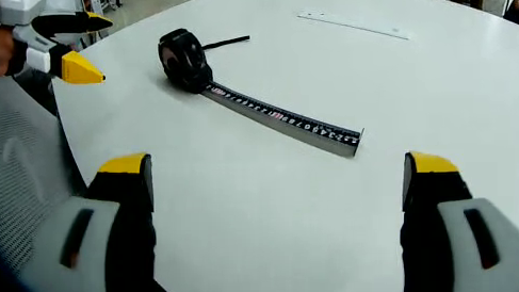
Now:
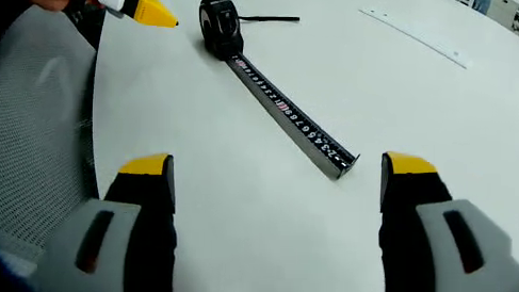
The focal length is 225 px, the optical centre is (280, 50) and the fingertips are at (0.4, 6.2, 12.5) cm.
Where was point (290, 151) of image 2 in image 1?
[296, 149]
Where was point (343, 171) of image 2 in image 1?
[357, 147]
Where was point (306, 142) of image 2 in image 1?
[313, 137]
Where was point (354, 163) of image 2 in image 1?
[361, 137]
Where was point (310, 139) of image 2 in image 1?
[316, 133]
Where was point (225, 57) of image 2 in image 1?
[199, 89]
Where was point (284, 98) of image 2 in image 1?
[274, 109]
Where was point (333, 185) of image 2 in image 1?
[348, 162]
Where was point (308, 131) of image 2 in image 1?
[310, 128]
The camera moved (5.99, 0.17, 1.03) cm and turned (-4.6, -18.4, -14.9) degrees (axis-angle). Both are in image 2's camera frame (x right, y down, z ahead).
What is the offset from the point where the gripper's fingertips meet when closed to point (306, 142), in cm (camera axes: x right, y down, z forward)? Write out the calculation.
Same point in image 1: (313, 137)
Lens distortion: small
With the camera's turn undone = (313, 137) rotated by (4.6, 18.4, 14.9) degrees = (366, 139)
Shift in x = 366 - 306 = 60 px
Pixels from centre = 366 - 280 = 86 px
Depth = (focal length * move right - pixels from centre * move ahead) / shift = (225 * 5.99 - 86 * 1.03) / 60 = (1347.75 - 88.58) / 60 = 1259.17 / 60 = 21.0 cm
Right of the camera: about 2.6 cm
Down from the camera: about 9.1 cm
Offset = (right, down, depth) - fingertips = (2.6, 9.1, 21.0) - (0.4, 6.2, 12.5) = (2.2, 2.9, 8.5) cm
Is that point where the fingertips would close? no
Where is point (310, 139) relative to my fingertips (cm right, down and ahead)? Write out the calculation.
Same point in image 1: (316, 133)
Lens distortion: small
With the camera's turn undone = (316, 133) rotated by (4.6, 18.4, 14.9) degrees = (371, 136)
Shift in x = 371 - 310 = 61 px
Pixels from centre = 371 - 280 = 91 px
Depth = (focal length * move right - pixels from centre * move ahead) / shift = (225 * 5.99 - 91 * 1.03) / 61 = (1347.75 - 93.73) / 61 = 1254.02 / 61 = 20.6 cm
Right of the camera: about 3.0 cm
Down from the camera: about 8.6 cm
Offset = (right, down, depth) - fingertips = (3.0, 8.6, 20.6) - (0.4, 6.2, 12.5) = (2.6, 2.4, 8.1) cm
Is that point where the fingertips would close? no
